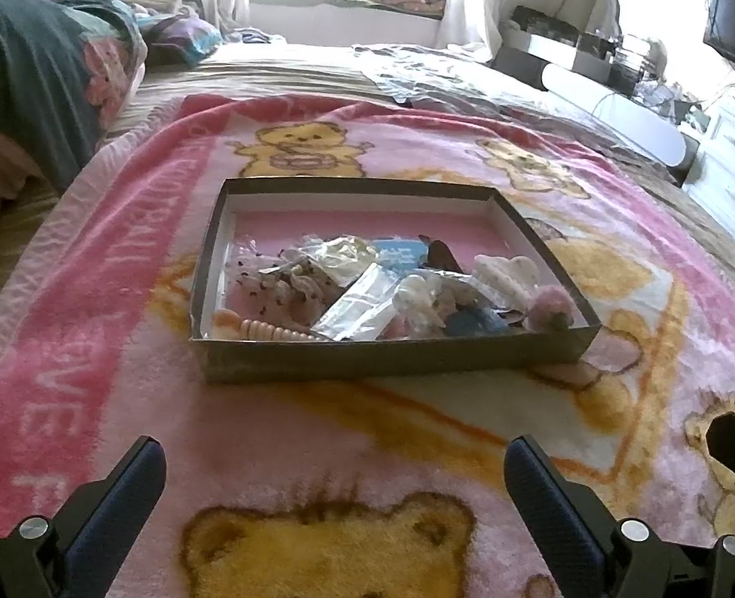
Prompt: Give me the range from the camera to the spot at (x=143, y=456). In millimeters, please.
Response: It's 90 mm away.

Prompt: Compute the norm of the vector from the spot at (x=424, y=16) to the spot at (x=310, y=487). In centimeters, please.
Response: Around 306.0 cm.

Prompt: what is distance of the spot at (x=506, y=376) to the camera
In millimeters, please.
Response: Maybe 291 mm.

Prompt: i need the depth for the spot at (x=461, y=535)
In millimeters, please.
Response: Close to 193 mm.

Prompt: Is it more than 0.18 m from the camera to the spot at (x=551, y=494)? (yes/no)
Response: No.

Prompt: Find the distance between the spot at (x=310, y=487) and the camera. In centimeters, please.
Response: The spot at (x=310, y=487) sits about 20.7 cm away.

